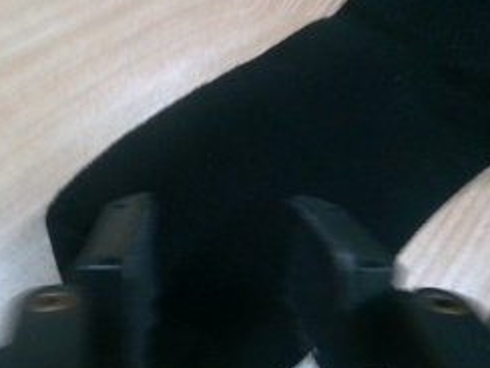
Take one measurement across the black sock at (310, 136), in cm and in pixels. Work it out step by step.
True size ≈ 8.3 cm
Edges: (247, 65), (404, 240)
Apparent size = √((404 - 247)² + (240 - 65)²) = 235 px
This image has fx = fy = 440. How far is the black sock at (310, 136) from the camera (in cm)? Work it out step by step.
Depth = focal length · true size / apparent size = 440 · 8.3 / 235 = 15.5 cm
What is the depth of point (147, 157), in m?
0.131
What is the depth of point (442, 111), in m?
0.164
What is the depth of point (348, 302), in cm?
7.3
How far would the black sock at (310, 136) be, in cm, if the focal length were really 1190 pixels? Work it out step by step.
Depth = focal length · true size / apparent size = 1190 · 8.3 / 235 = 42.0 cm
